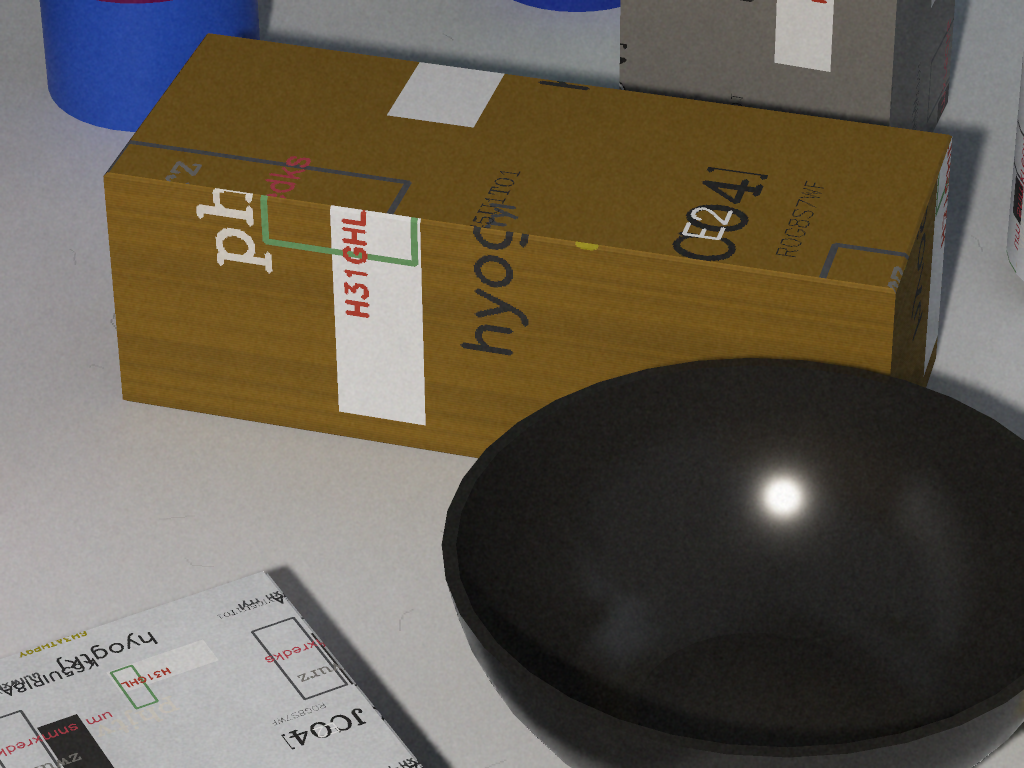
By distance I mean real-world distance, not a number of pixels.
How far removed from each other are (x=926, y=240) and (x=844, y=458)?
0.063 meters

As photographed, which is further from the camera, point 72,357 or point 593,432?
point 72,357

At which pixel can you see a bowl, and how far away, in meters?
[749, 570], 0.787 meters

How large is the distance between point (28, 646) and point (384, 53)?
27.4 centimetres

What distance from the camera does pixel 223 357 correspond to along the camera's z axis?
33.19 inches

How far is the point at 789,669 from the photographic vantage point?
2.519 feet

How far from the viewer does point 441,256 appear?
808 millimetres

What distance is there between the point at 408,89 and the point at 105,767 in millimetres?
215

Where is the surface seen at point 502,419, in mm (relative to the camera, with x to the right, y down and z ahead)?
(-2, 8, 830)

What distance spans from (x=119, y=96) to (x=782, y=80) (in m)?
0.185

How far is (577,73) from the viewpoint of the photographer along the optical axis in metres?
0.989

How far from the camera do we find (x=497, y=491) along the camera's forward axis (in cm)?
75.8

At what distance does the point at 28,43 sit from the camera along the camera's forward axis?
3.301 feet

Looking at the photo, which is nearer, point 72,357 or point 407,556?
point 407,556

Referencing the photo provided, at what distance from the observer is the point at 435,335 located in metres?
0.821

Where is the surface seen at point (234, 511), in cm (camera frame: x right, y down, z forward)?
(-6.5, 3.0, 82.3)

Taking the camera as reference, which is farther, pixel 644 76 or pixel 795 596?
pixel 644 76

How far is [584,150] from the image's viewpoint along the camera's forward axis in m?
0.829
